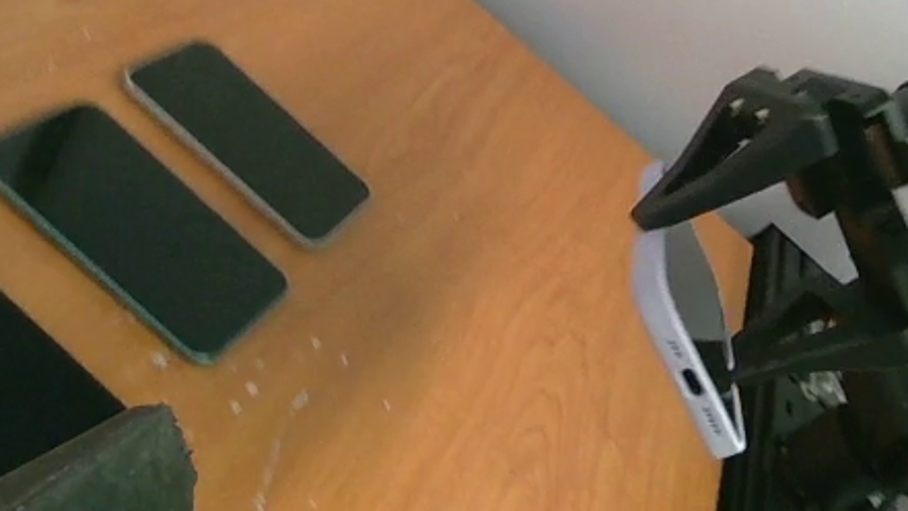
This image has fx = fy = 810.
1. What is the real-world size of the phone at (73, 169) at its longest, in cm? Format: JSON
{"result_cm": 14.5}
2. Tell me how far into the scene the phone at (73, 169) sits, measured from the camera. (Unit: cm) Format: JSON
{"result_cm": 39.0}
